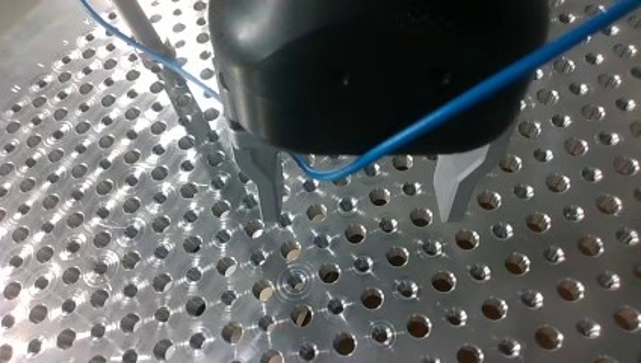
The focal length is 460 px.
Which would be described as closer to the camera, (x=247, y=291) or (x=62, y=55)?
(x=247, y=291)

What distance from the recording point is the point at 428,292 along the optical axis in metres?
0.176

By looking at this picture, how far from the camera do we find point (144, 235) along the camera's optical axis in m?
0.210

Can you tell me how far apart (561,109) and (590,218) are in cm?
5.3

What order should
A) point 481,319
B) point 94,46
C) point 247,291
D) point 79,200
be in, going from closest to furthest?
1. point 481,319
2. point 247,291
3. point 79,200
4. point 94,46

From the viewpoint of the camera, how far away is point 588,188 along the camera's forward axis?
0.185m

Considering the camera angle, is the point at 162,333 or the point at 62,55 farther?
the point at 62,55

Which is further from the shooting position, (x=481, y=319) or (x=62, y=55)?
(x=62, y=55)

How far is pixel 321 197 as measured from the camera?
20.3cm

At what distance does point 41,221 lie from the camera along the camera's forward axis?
22.3 centimetres

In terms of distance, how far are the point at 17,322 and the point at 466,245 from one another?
0.195m

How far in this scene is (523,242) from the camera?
0.588ft

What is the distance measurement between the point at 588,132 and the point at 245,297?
0.161m

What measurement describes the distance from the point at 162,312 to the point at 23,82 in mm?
180

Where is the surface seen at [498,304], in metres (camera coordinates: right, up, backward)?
(0.064, -0.040, -0.171)

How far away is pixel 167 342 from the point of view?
0.605 ft

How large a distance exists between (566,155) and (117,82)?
0.233 meters

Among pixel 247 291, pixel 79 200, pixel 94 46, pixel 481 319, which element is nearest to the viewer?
pixel 481 319

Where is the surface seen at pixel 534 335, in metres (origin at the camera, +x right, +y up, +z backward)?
(0.074, -0.049, -0.163)

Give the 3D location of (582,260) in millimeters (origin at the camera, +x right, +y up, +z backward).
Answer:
(96, -24, -173)

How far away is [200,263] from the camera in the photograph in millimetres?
198

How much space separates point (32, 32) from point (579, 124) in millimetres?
321

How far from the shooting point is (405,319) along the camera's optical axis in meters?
0.173
